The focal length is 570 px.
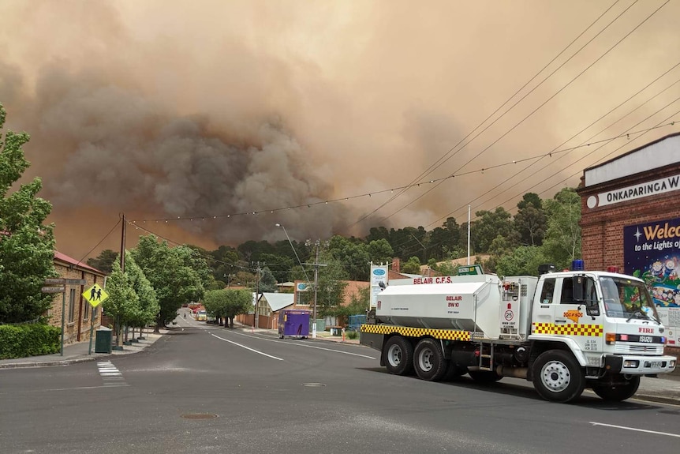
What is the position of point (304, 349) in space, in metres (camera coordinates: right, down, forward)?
(-2.00, 6.81, 31.66)

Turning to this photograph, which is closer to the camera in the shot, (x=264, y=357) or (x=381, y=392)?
(x=381, y=392)

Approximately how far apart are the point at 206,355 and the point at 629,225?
709 inches

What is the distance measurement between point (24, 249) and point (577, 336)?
19.4 metres

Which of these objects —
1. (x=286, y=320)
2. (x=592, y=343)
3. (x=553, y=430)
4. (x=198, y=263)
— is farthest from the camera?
(x=198, y=263)

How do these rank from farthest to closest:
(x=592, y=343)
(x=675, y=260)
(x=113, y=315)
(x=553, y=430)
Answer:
(x=113, y=315)
(x=675, y=260)
(x=592, y=343)
(x=553, y=430)

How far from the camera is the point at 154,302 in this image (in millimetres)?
36812

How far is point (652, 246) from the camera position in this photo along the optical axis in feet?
59.8

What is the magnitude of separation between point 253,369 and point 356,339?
3020cm

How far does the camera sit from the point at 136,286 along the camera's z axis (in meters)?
35.7

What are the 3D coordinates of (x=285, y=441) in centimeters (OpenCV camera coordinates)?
(-73, 288, 763)

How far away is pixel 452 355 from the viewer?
1545cm

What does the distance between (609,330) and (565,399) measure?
1.79 meters

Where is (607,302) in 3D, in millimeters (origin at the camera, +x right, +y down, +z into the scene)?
(5750, 1626, 12211)

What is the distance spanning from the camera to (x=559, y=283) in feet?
42.8

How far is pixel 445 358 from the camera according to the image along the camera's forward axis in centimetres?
1552

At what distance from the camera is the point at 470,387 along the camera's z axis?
14.9 m

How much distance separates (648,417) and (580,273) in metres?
3.15

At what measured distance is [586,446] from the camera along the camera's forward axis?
26.0 feet

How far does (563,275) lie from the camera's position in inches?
511

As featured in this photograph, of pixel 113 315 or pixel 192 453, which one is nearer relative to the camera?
pixel 192 453

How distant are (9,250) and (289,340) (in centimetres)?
2768
